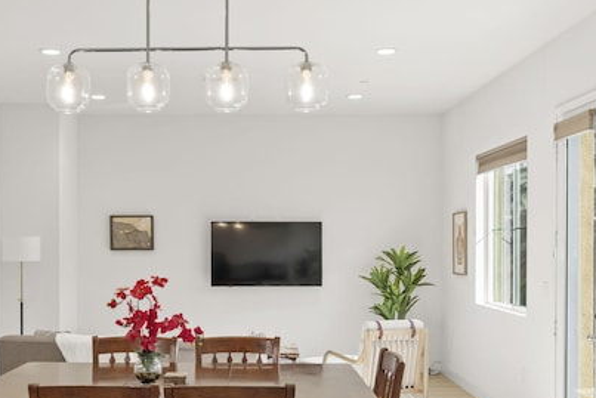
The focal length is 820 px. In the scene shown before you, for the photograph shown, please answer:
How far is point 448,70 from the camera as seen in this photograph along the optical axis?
265 inches

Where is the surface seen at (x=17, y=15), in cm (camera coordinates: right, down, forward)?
(-172, -112, 499)

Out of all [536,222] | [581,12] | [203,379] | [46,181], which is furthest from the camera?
[46,181]

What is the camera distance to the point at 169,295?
29.1 ft

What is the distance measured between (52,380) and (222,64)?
152 centimetres

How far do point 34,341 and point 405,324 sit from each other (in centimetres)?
272

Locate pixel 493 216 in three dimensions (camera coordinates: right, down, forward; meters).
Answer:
(1.76, 0.16, 7.54)

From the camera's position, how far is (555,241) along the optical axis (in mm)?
5667

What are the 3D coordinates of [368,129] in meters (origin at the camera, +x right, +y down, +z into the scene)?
(0.77, -0.76, 9.09)

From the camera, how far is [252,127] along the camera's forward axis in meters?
9.01

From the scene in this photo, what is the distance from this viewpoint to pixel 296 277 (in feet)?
29.1

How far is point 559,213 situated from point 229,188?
13.7 feet

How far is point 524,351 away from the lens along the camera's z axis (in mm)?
6274

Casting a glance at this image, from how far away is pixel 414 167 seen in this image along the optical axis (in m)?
9.10

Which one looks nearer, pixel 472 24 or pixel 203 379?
pixel 203 379

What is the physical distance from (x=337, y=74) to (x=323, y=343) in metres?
3.30

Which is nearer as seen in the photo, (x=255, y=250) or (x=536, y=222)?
(x=536, y=222)

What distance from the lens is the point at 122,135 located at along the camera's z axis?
889 cm

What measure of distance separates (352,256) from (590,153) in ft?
13.4

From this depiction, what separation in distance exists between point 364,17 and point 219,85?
6.99ft

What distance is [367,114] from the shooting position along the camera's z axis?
9.01 m

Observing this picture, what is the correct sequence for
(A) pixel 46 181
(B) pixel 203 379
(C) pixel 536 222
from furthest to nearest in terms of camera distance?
(A) pixel 46 181
(C) pixel 536 222
(B) pixel 203 379
